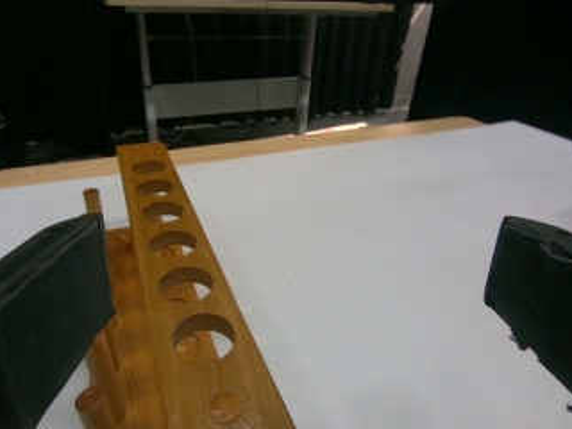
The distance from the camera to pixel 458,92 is 147 centimeters.
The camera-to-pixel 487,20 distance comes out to 129 centimeters.
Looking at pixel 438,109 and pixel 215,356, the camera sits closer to pixel 215,356.
